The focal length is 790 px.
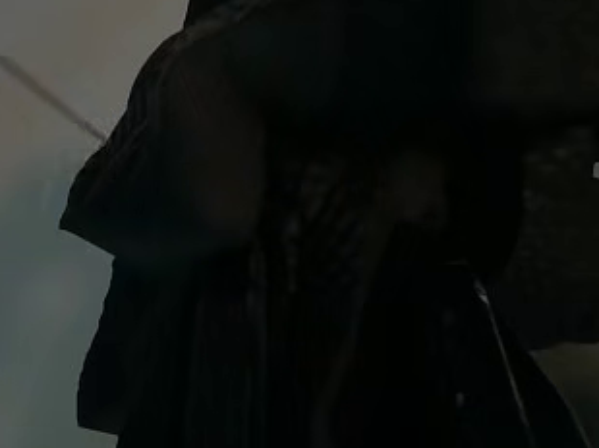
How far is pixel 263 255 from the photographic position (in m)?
0.097

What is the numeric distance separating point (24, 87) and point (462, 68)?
581 mm

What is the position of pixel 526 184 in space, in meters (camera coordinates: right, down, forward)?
(0.028, -0.005, 0.099)

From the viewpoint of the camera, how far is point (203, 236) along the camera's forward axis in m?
0.094

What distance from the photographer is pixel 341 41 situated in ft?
0.291

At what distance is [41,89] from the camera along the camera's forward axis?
0.606 meters

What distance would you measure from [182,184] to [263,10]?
0.073 ft

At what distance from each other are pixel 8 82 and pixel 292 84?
1.873ft

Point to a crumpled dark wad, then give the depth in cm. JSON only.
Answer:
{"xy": [470, 53], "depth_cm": 8.1}

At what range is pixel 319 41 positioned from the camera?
0.291 feet

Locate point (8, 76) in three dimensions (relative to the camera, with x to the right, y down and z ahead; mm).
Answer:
(-228, -116, 605)

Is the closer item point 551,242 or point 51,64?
point 551,242

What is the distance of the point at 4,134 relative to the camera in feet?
2.025

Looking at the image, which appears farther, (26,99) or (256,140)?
(26,99)

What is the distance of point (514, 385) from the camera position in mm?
81

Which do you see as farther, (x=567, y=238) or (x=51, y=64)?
(x=51, y=64)

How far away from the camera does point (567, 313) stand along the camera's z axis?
4.12 inches
